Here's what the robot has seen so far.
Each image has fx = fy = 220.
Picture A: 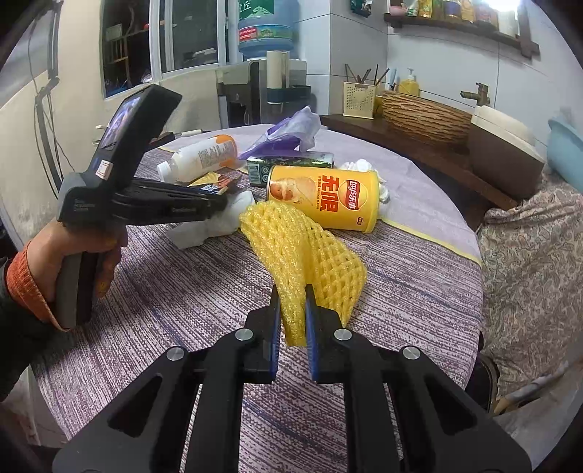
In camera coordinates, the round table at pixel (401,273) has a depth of 20.3 cm.
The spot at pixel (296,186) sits 21.6 cm from the camera.
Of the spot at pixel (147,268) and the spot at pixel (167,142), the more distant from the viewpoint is the spot at pixel (167,142).
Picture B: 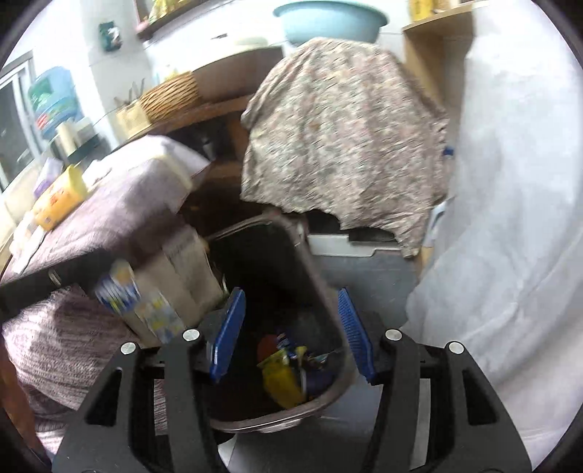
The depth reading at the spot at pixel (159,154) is 28.8 cm.
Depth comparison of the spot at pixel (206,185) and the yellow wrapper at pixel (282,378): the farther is the spot at pixel (206,185).
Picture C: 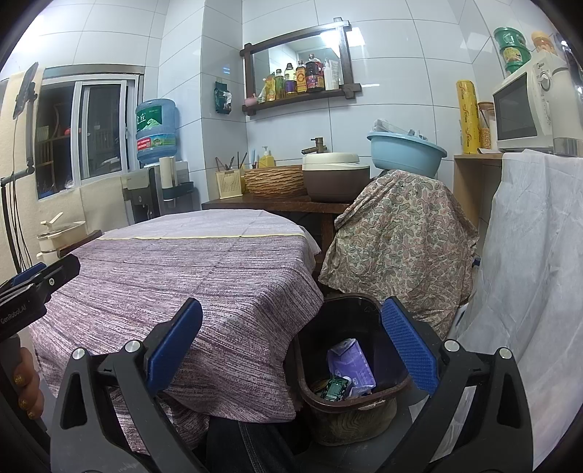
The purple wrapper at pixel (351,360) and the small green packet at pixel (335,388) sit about 10.9 cm from each other.
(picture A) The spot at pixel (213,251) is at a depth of 22.8 cm.
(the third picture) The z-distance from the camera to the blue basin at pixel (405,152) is 70.8 cm.
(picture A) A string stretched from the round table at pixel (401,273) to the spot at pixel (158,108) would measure 25.5 cm.
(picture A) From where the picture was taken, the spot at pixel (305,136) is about 25.8 cm away.
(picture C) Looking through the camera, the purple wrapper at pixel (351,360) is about 51.6 cm away.
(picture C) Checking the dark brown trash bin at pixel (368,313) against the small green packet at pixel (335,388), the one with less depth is the small green packet.
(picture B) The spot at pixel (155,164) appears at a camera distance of 26.6 cm.
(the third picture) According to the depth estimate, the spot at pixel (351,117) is 109.2 cm from the camera.
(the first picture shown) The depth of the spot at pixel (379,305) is 17.7 cm.
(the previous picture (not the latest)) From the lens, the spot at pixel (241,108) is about 53.2 cm away.
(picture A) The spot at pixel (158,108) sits 11.9 cm from the camera.
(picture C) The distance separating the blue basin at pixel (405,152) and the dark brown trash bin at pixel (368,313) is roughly 58.1 cm.
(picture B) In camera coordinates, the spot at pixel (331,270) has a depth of 89.3 cm.
